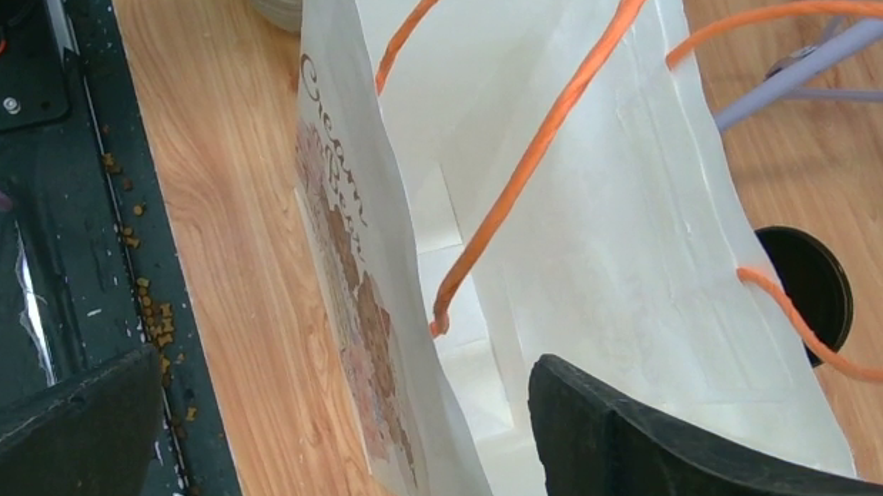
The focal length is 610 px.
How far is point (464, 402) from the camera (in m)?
0.438
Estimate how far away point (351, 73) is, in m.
0.199
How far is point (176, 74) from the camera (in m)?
0.447
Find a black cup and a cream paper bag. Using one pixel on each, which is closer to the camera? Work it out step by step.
Black cup: pixel (809, 271), depth ≈ 38.4 cm
Cream paper bag: pixel (604, 285), depth ≈ 28.0 cm
Depths: 28.0 < 38.4
Answer: cream paper bag
